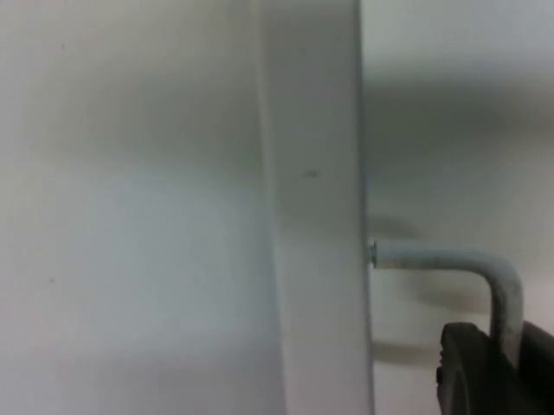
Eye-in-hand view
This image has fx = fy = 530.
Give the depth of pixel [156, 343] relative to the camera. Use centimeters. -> 16.2 centimeters
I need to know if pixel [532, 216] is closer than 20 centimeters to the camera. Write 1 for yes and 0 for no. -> 1
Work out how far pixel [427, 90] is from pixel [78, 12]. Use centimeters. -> 9.1 centimeters
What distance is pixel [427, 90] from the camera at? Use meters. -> 0.122 meters
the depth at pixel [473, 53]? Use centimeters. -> 11.7 centimeters
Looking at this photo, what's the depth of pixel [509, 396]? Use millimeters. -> 86 millimeters
